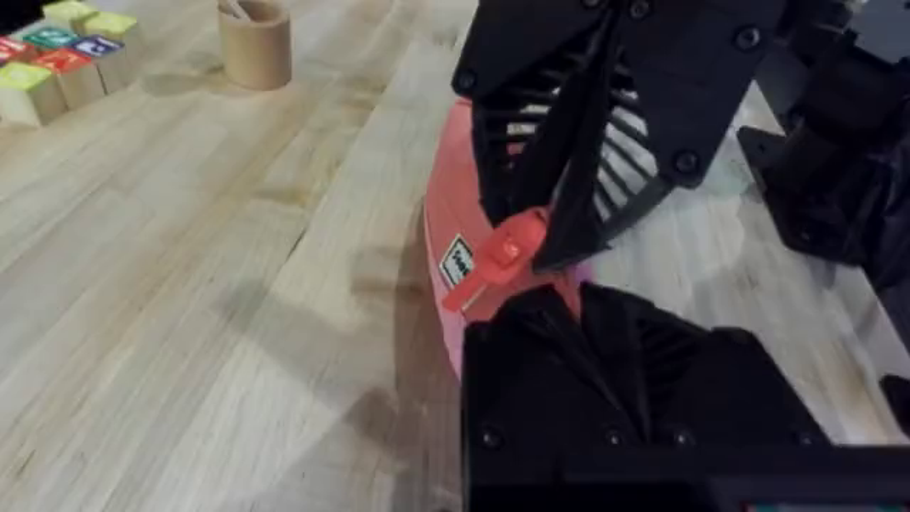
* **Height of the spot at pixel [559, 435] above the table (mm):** 163
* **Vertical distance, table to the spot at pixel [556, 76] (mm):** 182
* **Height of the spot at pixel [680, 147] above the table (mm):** 183
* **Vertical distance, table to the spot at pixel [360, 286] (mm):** 0
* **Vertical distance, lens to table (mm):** 252
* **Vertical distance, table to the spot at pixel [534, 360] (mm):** 154
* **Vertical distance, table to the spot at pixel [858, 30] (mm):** 155
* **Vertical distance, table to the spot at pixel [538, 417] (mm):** 161
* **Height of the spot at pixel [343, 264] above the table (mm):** 0
